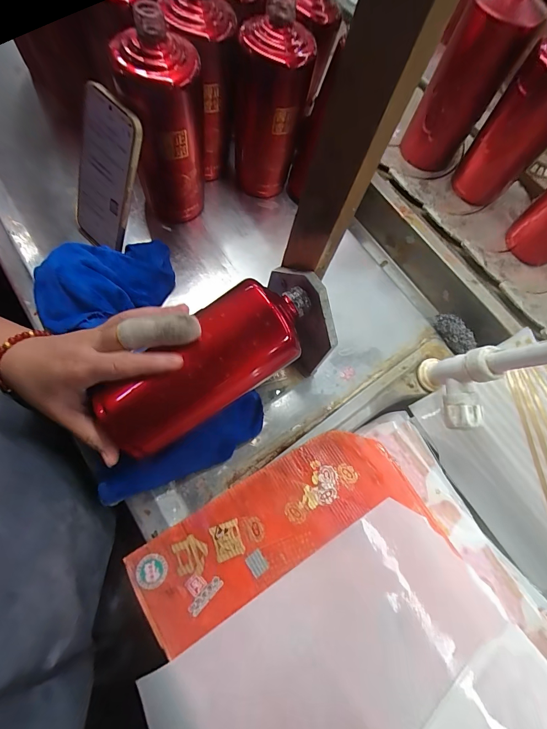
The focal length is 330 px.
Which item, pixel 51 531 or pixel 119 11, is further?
pixel 119 11

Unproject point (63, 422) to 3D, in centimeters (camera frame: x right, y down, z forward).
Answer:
(-17.2, 4.8, 27.1)

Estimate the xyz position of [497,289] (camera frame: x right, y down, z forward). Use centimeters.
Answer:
(30.3, -10.1, 44.8)

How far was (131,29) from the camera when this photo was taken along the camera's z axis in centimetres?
26.8

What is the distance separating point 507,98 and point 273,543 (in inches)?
21.82

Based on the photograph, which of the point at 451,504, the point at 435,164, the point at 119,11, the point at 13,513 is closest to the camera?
the point at 13,513

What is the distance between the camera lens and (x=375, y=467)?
361mm

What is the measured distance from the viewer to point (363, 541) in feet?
1.086

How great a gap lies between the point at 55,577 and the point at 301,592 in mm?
203

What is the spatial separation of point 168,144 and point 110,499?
1.121ft

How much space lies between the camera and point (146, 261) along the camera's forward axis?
0.385 meters

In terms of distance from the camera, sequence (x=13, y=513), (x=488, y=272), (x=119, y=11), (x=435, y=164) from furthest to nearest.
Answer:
(x=435, y=164) → (x=488, y=272) → (x=119, y=11) → (x=13, y=513)

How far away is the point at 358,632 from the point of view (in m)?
0.297

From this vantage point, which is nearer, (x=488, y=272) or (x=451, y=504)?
(x=451, y=504)

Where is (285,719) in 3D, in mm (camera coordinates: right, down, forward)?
(10, 294, 274)

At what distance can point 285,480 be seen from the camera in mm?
344

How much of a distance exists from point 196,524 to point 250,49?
47.3 cm

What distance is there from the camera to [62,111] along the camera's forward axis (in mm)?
399

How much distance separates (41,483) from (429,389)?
15.88 inches

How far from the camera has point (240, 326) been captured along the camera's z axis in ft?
0.874

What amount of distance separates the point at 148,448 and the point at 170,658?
0.177 meters

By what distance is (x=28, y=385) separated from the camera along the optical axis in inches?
10.50

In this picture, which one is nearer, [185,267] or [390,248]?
[185,267]
